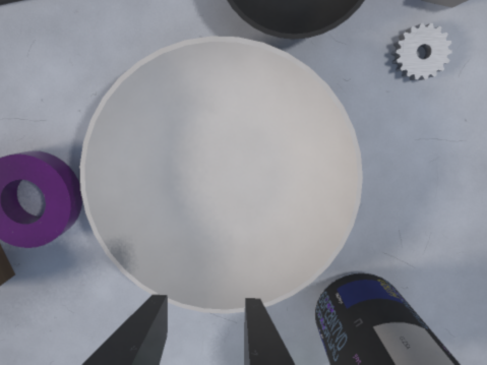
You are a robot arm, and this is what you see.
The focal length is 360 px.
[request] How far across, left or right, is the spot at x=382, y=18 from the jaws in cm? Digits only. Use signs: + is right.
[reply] +10.7
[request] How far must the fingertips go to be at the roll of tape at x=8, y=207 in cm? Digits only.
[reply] 20.3
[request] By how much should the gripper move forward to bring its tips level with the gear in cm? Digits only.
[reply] 13.2
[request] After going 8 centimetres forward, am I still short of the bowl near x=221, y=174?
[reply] Yes
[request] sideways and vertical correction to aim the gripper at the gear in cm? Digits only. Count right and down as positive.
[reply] (+13.7, -10.8)
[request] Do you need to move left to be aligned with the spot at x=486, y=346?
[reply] No
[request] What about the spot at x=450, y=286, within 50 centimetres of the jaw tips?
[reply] Yes
